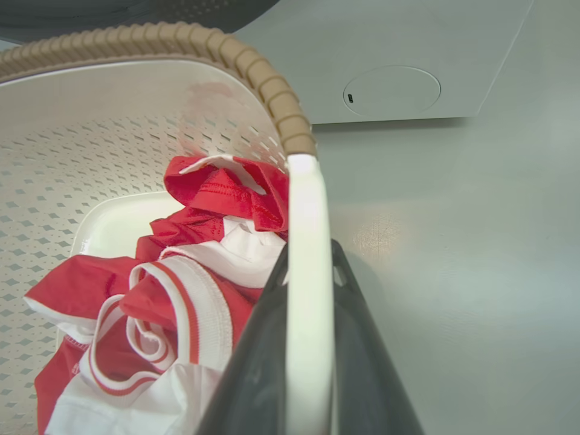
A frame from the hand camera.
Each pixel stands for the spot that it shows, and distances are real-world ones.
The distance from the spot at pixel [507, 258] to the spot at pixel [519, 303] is 3.2 centimetres.
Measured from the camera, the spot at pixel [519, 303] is 18.3 centimetres away.
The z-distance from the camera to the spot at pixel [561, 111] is 20.4 centimetres.
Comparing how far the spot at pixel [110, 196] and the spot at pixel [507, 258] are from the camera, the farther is the spot at pixel [110, 196].
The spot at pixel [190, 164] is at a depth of 20.0 centimetres.
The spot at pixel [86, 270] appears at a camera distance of 18.0 centimetres.
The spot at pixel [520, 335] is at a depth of 18.1 centimetres.
